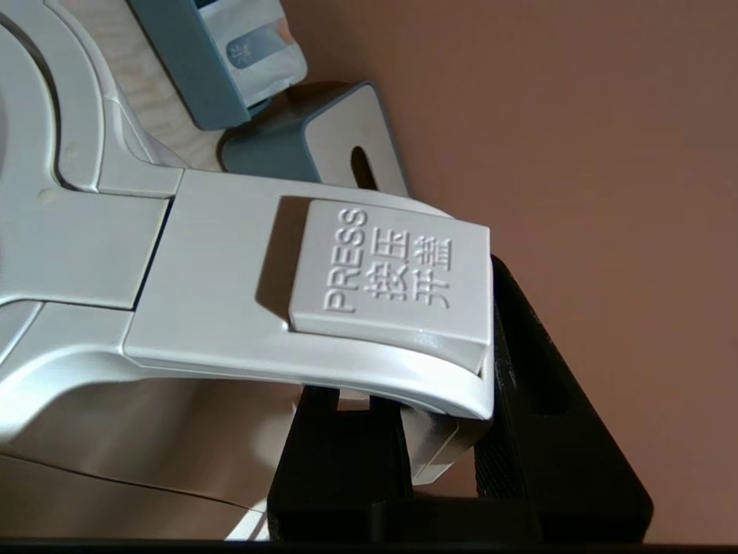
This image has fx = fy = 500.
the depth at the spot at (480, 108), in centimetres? Estimated at 39.7 centimeters.
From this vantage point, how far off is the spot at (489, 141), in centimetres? Approximately 41.1 centimeters.
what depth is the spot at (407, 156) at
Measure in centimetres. 45.4 centimeters from the camera.
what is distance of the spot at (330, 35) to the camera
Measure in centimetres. I'd say 41.3 centimeters.
